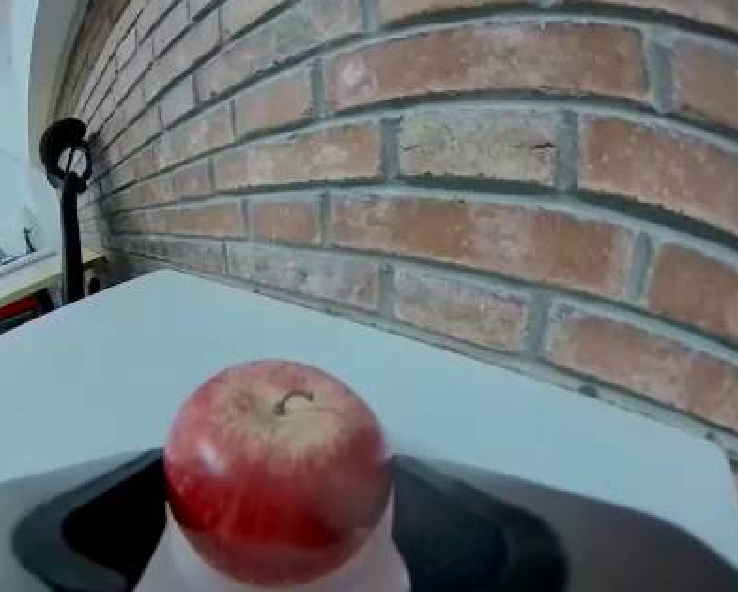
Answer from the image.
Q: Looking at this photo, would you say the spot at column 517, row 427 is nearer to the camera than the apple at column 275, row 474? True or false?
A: False
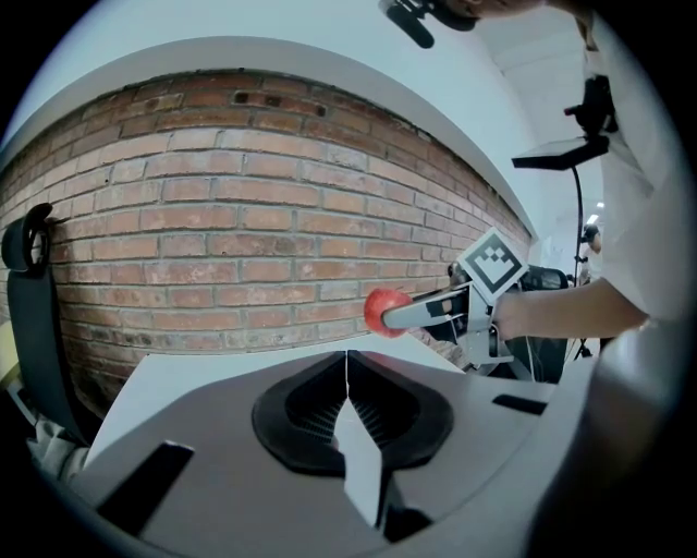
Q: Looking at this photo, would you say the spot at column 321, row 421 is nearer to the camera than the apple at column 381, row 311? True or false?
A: True
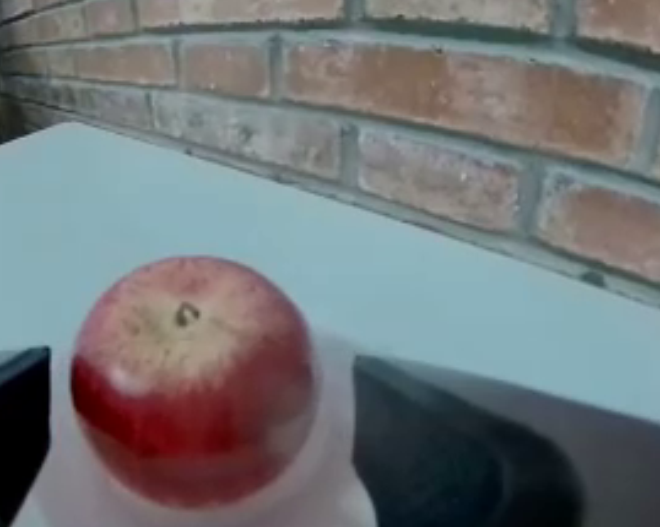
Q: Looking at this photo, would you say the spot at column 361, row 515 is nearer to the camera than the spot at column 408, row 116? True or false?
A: True
